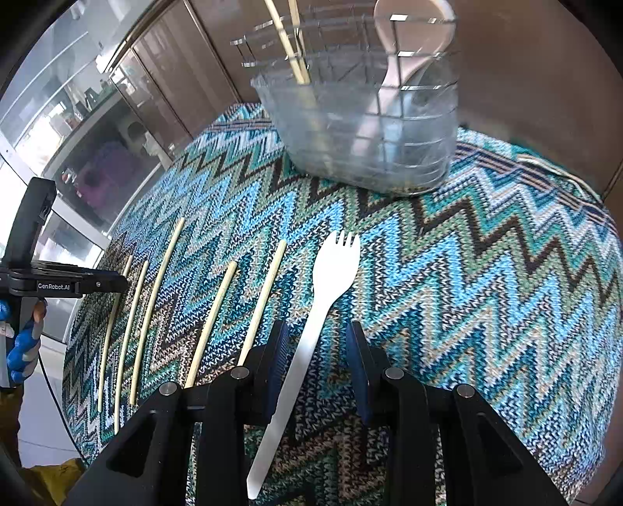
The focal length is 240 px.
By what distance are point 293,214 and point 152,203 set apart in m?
0.218

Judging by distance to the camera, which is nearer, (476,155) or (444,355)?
(444,355)

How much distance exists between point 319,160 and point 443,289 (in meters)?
0.130

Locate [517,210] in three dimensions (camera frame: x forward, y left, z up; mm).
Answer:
(137, -159, 44)

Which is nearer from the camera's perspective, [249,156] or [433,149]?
[433,149]

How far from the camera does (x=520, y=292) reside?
11.3cm

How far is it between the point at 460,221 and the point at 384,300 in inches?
3.21

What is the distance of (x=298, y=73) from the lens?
0.130m

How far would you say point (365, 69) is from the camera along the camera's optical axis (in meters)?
0.122

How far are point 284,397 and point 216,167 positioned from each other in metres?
0.250

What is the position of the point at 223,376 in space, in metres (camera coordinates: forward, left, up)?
(0.074, 0.033, -0.039)

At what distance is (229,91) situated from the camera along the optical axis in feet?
1.029

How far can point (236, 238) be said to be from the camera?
0.190m

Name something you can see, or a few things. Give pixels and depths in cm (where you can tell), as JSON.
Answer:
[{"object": "pale spoon", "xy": [409, 39]}, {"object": "zigzag knit cloth", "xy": [467, 273], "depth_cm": 13.1}, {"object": "white spork", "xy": [312, 323], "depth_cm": 14.1}]

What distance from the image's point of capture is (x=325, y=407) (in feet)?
0.391

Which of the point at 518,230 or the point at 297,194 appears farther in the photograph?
the point at 297,194

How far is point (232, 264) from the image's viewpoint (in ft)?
0.565

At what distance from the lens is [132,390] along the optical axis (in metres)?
0.146
